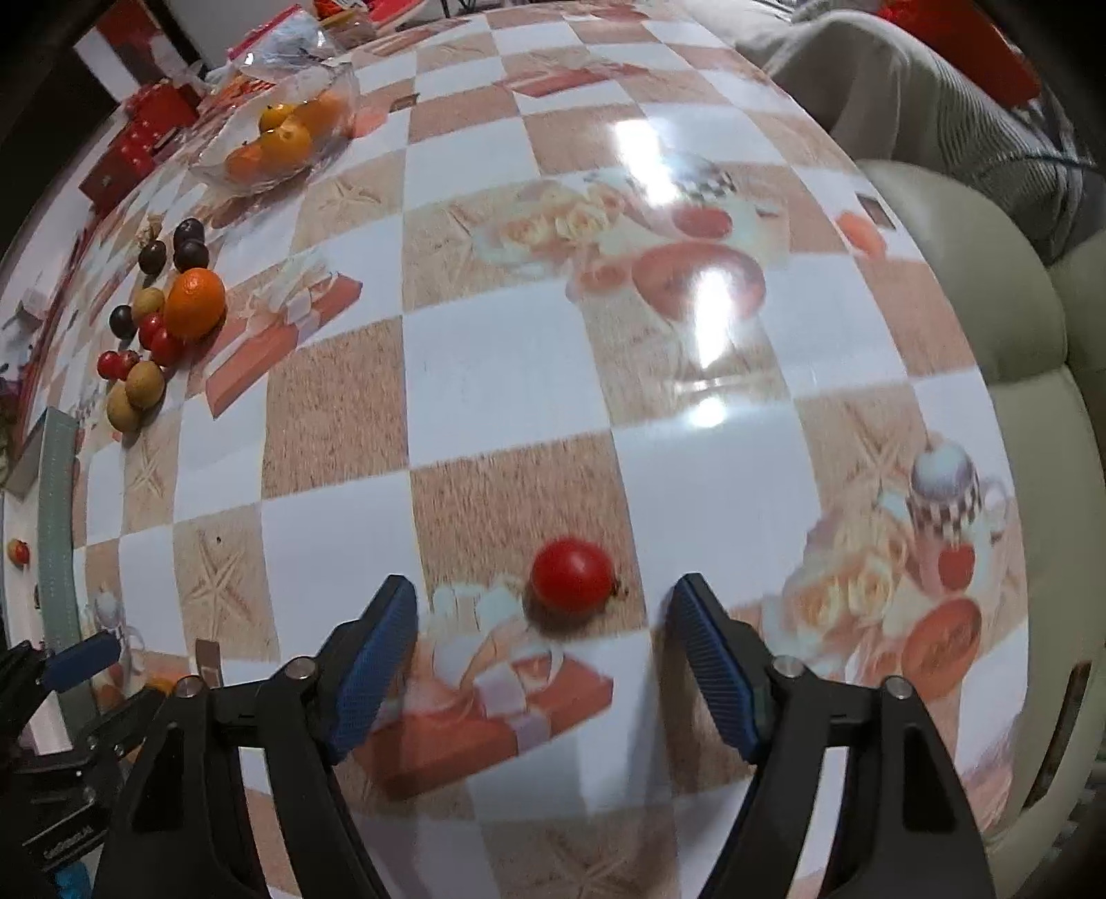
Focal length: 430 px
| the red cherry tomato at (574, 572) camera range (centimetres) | 11 |
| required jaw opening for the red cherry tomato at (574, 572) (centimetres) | 2 |
